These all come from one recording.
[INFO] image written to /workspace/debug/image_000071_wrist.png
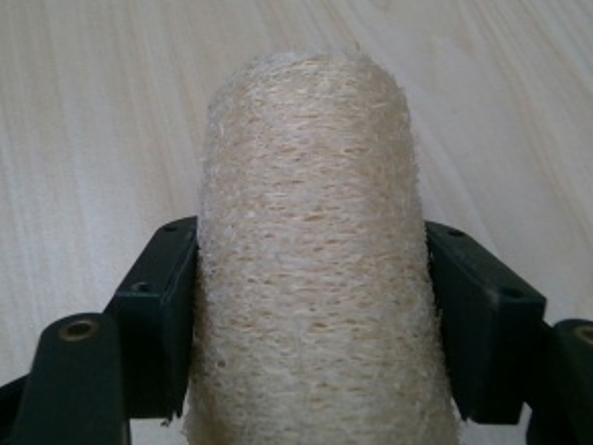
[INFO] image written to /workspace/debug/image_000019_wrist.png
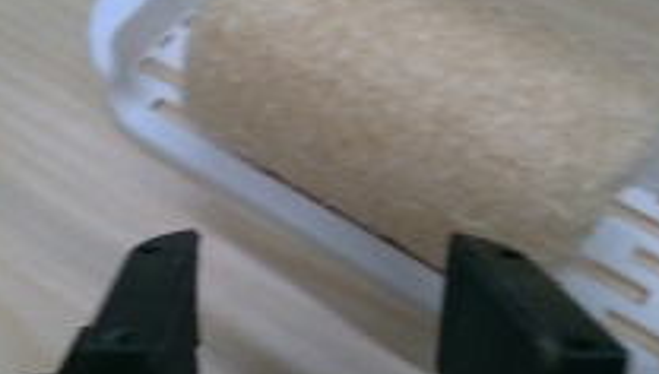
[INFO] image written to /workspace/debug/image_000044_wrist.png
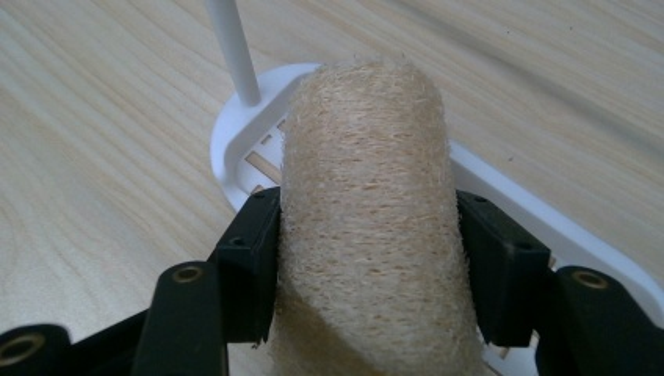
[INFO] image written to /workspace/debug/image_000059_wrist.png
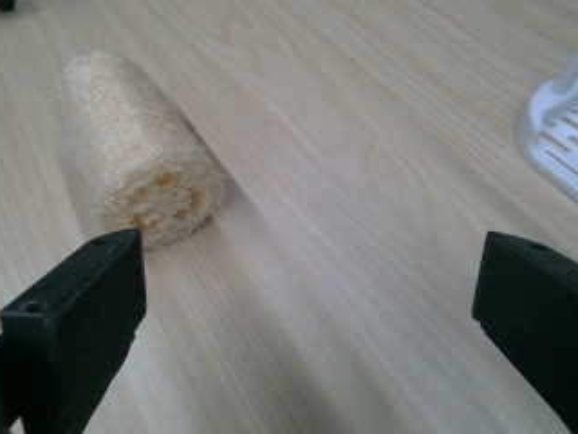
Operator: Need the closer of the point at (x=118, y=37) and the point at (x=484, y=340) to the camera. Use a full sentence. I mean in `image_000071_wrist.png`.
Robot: Measured from the camera, the closer of the point at (x=118, y=37) and the point at (x=484, y=340) is the point at (x=484, y=340).
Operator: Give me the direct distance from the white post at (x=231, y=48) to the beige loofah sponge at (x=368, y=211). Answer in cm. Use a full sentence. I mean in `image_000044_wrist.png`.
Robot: distance from the white post at (x=231, y=48) to the beige loofah sponge at (x=368, y=211) is roughly 6.6 cm
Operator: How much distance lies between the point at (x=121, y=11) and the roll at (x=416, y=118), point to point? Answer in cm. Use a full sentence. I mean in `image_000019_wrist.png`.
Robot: Taking depth into account, the point at (x=121, y=11) and the roll at (x=416, y=118) are 8.5 cm apart.
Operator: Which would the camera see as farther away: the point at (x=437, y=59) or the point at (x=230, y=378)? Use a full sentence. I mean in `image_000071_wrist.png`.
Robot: Given the point at (x=437, y=59) and the point at (x=230, y=378), the farther one from the lens is the point at (x=437, y=59).
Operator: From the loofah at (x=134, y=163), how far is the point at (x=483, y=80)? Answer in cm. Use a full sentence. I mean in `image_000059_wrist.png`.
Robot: The Euclidean distance from the loofah at (x=134, y=163) to the point at (x=483, y=80) measures 19.7 cm.
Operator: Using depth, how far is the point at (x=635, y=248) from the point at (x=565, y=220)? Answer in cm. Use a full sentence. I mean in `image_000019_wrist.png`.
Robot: The actual distance between the point at (x=635, y=248) and the point at (x=565, y=220) is close to 5.2 cm.
